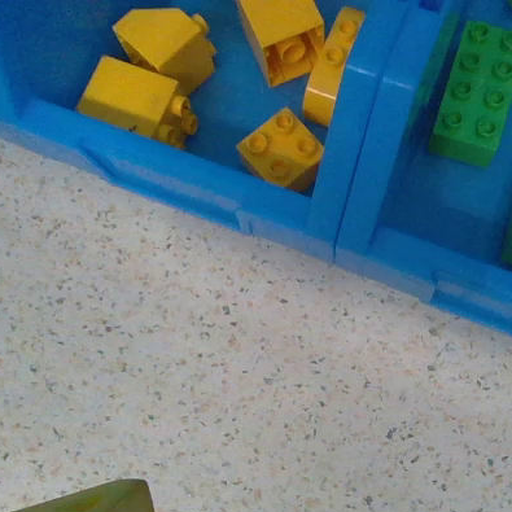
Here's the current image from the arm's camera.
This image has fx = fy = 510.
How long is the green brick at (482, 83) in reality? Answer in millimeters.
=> ~66 mm.
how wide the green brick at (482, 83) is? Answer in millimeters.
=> ~31 mm.
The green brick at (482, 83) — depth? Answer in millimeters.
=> ~242 mm.
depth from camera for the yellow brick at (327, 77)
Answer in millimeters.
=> ~243 mm.
